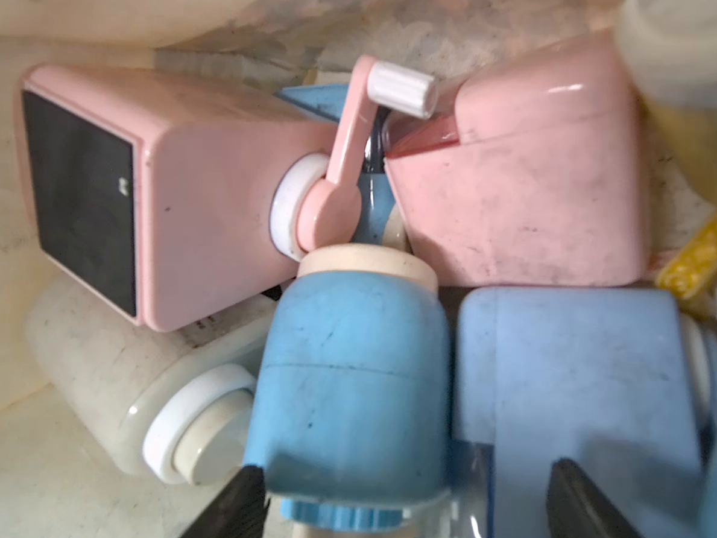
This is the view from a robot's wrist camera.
> Can you tell me whether the point at (653,431) or the point at (196,370) is closer to the camera?
The point at (653,431)
> In this image, is the blue pencil sharpener at (351,380) over 6 centimetres away from the camera? Return a boolean.
True
> Give me the direct distance from the blue pencil sharpener at (351,380) to the point at (653,431). Give it in centimetres.
7.9 centimetres
> Is the point at (568,283) less than 30 centimetres away from where the picture was taken? Return a boolean.
True
> In terms of distance to the camera, which is greater: the point at (227,494) or the point at (143,365)?
The point at (143,365)
> What's the depth of the point at (696,346) in this frame in centimetres?
10.1 centimetres
> Tell me the distance from the viewpoint to the point at (146,377). Give it in centimetres.
12.6 centimetres
